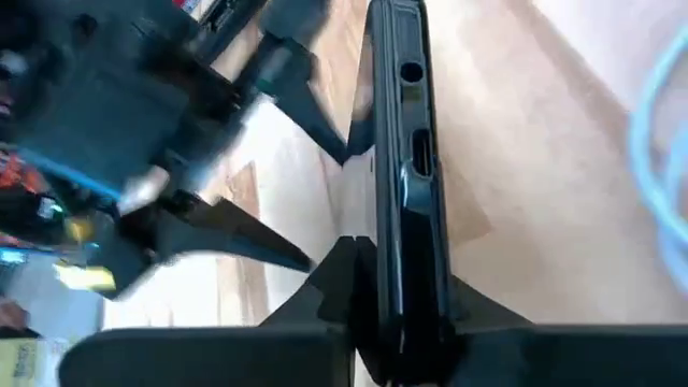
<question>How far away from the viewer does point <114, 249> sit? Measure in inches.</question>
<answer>I'd say 6.5 in.</answer>
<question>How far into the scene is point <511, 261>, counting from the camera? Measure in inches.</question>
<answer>About 5.2 in from the camera.</answer>
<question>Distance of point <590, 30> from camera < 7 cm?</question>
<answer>No</answer>
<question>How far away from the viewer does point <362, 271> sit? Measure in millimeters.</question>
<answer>It's 80 mm away.</answer>
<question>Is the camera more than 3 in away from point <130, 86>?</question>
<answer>Yes</answer>
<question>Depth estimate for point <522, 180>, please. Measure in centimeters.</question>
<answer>Roughly 13.9 cm.</answer>
